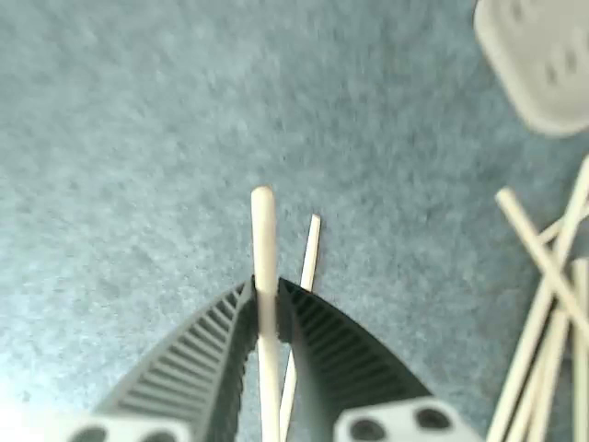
Give me the range from the camera to the lone chopstick at pixel (309, 252). Report lengths in centimeters. Just the number. 21.0
Give me the range from the camera to the spot at pixel (357, 47). Report lengths in centimeters. Just the number. 19.9
Give me the range from the camera to the spot at pixel (58, 343). Report lengths in centimeters. Just the number. 24.6
Give me the range from the camera to the spot at pixel (388, 126). Report lengths in centimeters. Just the number. 19.9
Give me the range from the camera to the spot at pixel (129, 20). Report lengths in centimeters. Just the number. 22.2
